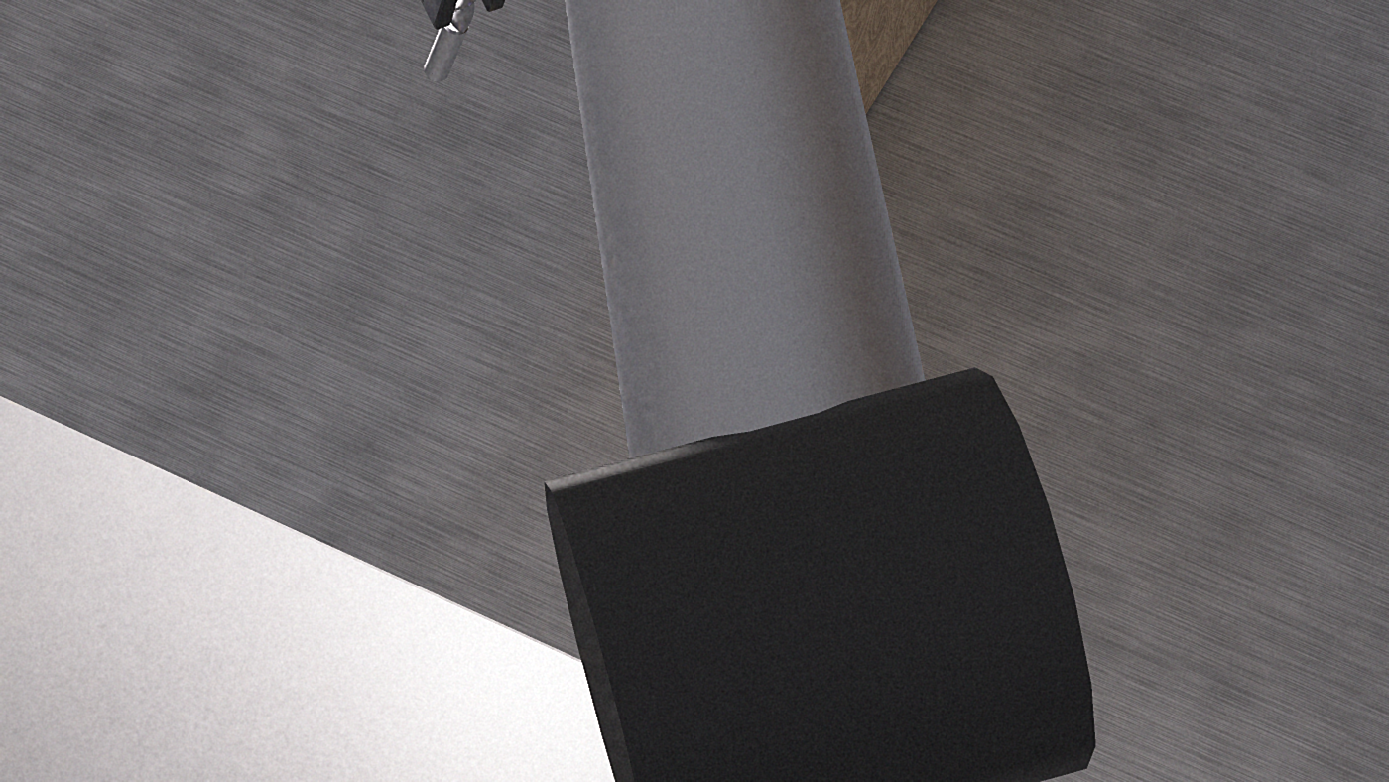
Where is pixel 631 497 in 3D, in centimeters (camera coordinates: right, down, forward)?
(-1.2, 2.1, 81.3)

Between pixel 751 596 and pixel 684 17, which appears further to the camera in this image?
pixel 684 17

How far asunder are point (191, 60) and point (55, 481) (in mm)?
1281

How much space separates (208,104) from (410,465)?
329 mm

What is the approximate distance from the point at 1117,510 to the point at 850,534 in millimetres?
1868

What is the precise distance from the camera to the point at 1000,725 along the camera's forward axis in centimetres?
80.9

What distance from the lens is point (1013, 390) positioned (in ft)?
8.876

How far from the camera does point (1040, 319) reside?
2733 mm

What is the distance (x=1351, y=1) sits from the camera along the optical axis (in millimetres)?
2855

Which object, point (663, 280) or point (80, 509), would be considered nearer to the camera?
point (663, 280)

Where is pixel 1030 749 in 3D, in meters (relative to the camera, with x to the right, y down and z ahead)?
(0.065, 0.070, 0.816)

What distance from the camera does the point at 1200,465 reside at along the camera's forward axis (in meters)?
2.667

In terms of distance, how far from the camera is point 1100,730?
8.438 feet

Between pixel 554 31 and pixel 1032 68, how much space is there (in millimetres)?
329

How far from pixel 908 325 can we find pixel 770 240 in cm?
3.7

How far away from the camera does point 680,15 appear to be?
0.939 metres

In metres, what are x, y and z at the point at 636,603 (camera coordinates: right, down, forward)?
(-0.011, 0.040, 0.796)

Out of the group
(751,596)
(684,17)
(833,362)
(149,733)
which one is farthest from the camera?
(149,733)

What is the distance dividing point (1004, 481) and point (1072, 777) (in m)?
1.772

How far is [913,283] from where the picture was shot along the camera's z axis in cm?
275.4

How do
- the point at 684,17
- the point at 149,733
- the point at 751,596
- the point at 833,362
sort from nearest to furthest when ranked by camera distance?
the point at 751,596, the point at 833,362, the point at 684,17, the point at 149,733

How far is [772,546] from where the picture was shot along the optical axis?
2.629ft
